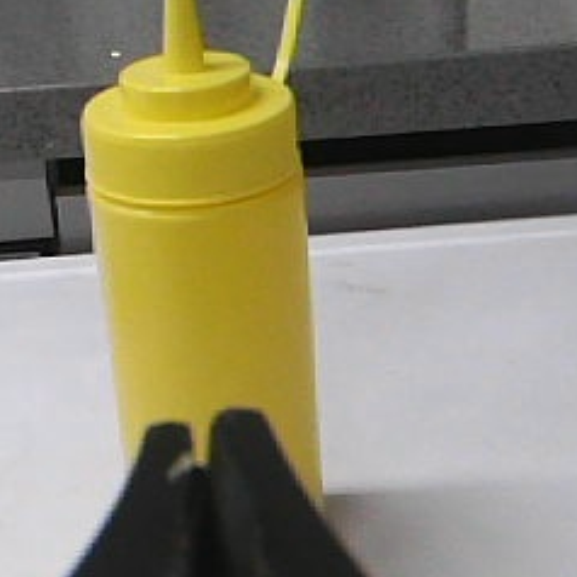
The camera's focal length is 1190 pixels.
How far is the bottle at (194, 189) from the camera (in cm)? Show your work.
True size ≈ 6.1 cm
Edges: (84, 187), (303, 191)
Apparent size = √((303 - 84)² + (191 - 187)²) = 219 px
Distance = focal length · true size / apparent size = 1190 · 6.1 / 219 = 33.1 cm
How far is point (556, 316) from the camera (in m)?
0.531
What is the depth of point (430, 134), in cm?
62.9
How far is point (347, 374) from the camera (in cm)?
49.9
